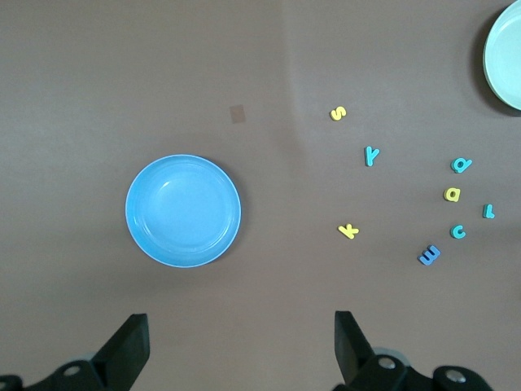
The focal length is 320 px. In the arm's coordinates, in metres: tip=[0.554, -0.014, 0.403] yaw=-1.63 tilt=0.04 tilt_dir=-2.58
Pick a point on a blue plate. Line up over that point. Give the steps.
Blue plate: at (183, 211)
Going straight down, the gripper lands at: (251, 205)
Gap right in the picture ≈ -0.123 m
Gap up in the picture ≈ -0.007 m
Picture right, in the arm's axes = (cos(yaw), sin(yaw)) = (cos(-1.63), sin(-1.63)) = (-0.059, -0.998)
Picture up, in the arm's axes = (-sin(yaw), cos(yaw)) = (0.998, -0.059)
Move = gap right × picture right + gap up × picture up = -0.123 × (-0.059, -0.998) + (-0.007) × (0.998, -0.059) = (0.000, 0.123) m
New position = tip + move = (0.554, -0.014) + (0.000, 0.123) = (0.554, 0.109) m
Length of the move = √(0.000² + 0.123²) = 0.123 m
Lined up already (within 0.02 m)? 0.123 ≥ 0.02, so no
